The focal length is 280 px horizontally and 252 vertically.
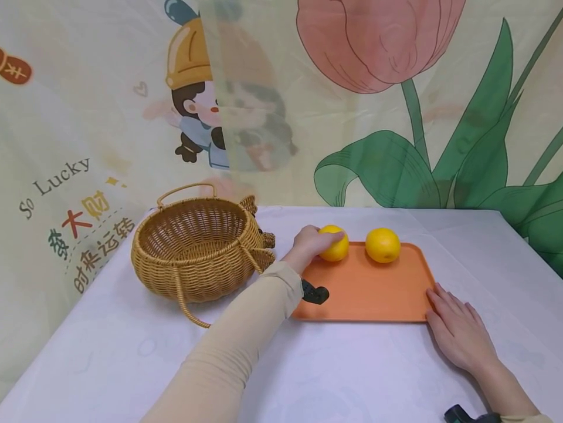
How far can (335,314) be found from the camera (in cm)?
50.3

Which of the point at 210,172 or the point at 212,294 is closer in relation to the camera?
the point at 212,294

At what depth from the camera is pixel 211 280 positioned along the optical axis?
0.481 m

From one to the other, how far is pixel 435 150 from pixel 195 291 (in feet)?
2.066

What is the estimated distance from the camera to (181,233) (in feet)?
2.175

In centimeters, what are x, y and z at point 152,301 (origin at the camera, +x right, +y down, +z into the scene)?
(-24.5, 19.3, 56.6)

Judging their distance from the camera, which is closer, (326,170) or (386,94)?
(386,94)

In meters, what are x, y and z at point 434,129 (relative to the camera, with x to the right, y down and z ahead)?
(0.355, -0.211, 0.606)

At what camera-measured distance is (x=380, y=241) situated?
578mm

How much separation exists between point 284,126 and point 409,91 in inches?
10.73

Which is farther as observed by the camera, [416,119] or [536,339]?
[416,119]

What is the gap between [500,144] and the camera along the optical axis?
24.31 inches

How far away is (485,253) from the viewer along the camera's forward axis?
0.594m

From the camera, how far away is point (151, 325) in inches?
20.66

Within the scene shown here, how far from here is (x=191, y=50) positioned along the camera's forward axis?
528 mm

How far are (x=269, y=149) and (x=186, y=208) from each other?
0.237 m

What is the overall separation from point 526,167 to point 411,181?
27.9 centimetres

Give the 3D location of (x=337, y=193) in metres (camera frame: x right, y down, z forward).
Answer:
(0.152, -0.054, 0.736)

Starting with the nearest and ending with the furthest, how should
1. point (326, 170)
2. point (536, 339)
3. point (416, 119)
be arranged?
point (536, 339), point (416, 119), point (326, 170)

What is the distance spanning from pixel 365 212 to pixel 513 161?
0.400 metres

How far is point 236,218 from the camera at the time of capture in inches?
26.02

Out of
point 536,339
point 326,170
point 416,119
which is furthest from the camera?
point 326,170

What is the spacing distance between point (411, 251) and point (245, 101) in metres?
0.521
